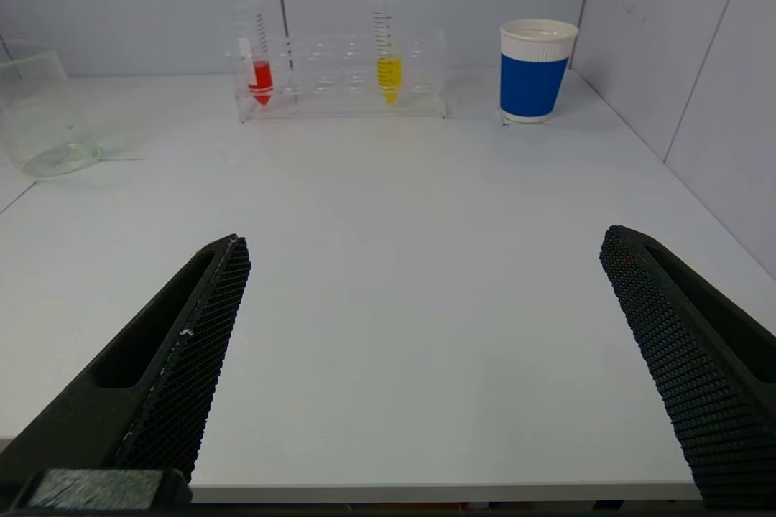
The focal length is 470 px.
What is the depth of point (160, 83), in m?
0.643
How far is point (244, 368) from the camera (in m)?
0.264
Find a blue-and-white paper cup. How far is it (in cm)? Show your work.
Pixel: (537, 40)
Edges: (501, 71), (564, 71)
Size in pixels = 564 - 501 = 63 px
Real size: about 6.2 cm
Distance from the camera = focal length * real size / size in pixels = 470 * 6.2 / 63 = 46.3 cm
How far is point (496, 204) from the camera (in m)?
0.390
